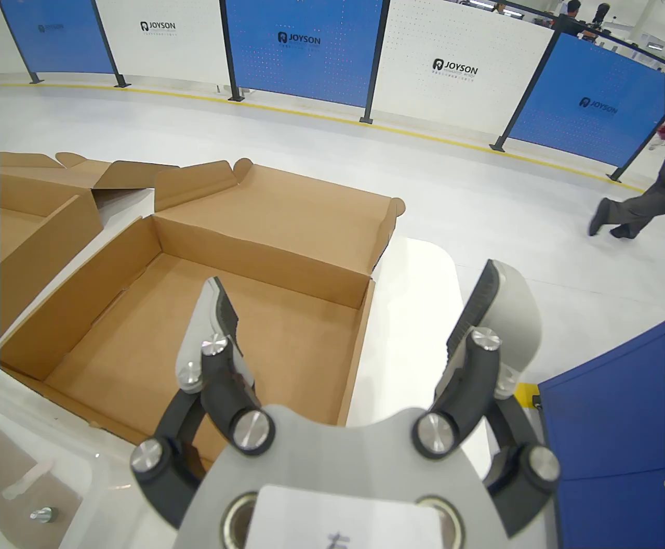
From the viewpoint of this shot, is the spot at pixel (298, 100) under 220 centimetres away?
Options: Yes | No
No
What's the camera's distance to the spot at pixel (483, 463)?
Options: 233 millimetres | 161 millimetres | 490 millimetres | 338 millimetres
233 millimetres
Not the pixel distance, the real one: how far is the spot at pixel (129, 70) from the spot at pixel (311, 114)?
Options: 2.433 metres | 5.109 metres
2.433 metres
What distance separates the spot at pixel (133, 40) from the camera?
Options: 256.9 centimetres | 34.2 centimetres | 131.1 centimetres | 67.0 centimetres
256.9 centimetres
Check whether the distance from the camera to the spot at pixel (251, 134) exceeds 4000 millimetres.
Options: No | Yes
No
